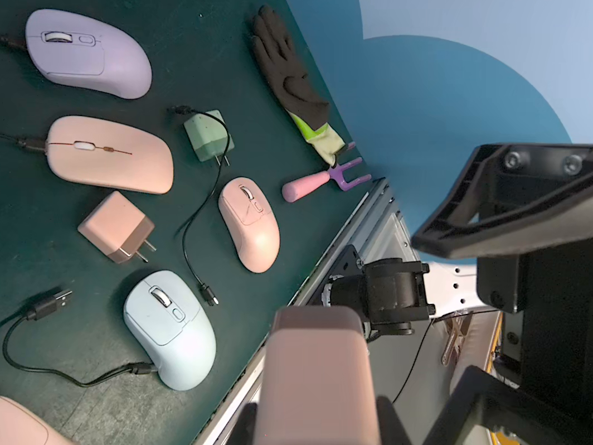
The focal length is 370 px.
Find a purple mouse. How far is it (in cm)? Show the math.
Location: (88, 54)
Edge pixels: (81, 87), (96, 19)
Size in the image = sqrt((96 - 81)^2 + (87 - 19)^2) = 70 px
True size ≈ 6.1 cm
Distance from the camera = focal length * true size / size in the image = 370 * 6.1 / 70 = 32.2 cm
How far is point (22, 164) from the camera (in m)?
0.293
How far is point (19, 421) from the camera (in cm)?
24.0
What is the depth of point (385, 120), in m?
0.723
